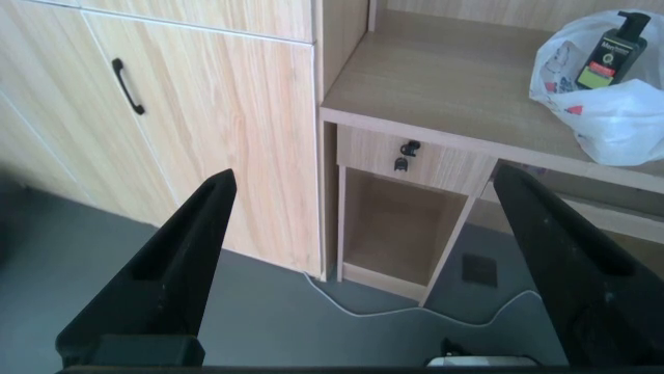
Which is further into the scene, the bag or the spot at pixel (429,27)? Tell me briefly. The spot at pixel (429,27) sits farther back.
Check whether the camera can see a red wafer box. Nope
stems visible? Nope
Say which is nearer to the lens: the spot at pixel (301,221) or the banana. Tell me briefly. I can't answer that: there isn't a banana in the photo.
